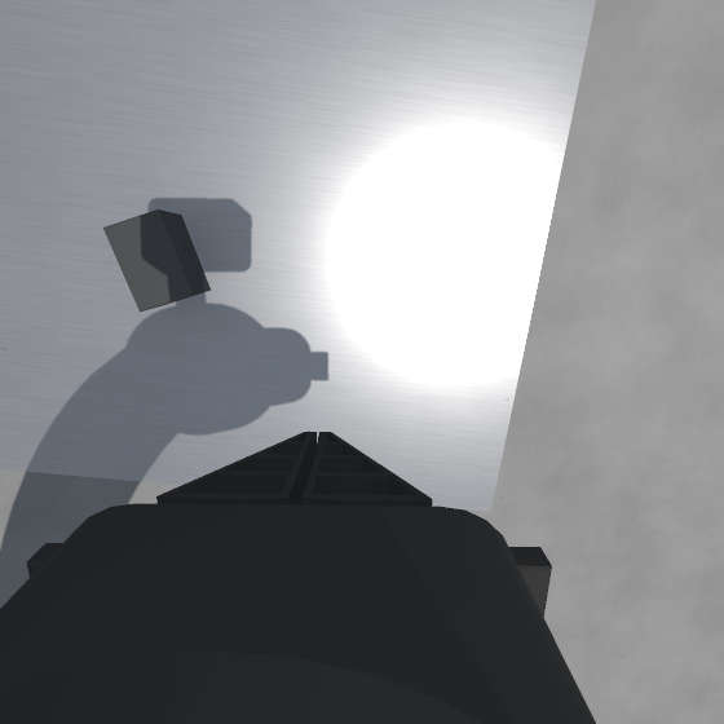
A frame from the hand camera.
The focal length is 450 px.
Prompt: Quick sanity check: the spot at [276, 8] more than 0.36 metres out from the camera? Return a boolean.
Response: false

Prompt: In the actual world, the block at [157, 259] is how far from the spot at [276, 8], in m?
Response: 0.133 metres

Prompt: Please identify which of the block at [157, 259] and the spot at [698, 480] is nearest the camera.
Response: the block at [157, 259]

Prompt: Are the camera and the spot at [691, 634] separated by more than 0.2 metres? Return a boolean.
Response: true

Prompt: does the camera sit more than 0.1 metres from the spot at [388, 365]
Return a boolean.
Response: true

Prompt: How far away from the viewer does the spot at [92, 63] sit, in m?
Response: 0.215 metres

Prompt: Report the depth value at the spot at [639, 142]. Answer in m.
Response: 0.234 metres

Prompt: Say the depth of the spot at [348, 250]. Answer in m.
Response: 0.240 metres

